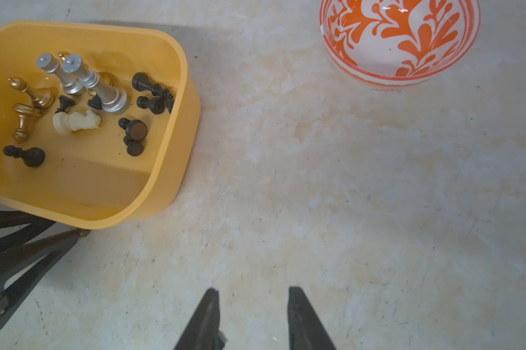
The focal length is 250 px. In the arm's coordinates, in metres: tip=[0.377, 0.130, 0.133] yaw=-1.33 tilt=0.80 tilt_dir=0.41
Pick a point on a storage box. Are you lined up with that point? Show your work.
Storage box: pixel (181, 147)
Going straight down, the gripper lands at: (280, 261)
Error right in the image ≈ -0.082 m
Error up in the image ≈ 0.087 m
Image right, in the arm's axes = (cos(yaw), sin(yaw)) = (cos(-1.33), sin(-1.33)) = (0.238, -0.971)
Image up, in the arm's axes = (-sin(yaw), cos(yaw)) = (0.971, 0.238)
Move = error right × image right + error up × image up = -0.082 × (0.238, -0.971) + 0.087 × (0.971, 0.238) = (0.065, 0.100) m
Goal = tip + move = (0.377, 0.130) + (0.065, 0.100) = (0.442, 0.230) m
Length of the move = √(0.065² + 0.100²) = 0.119 m
Lined up (within 0.02 m)? 0.119 ≥ 0.02, so no
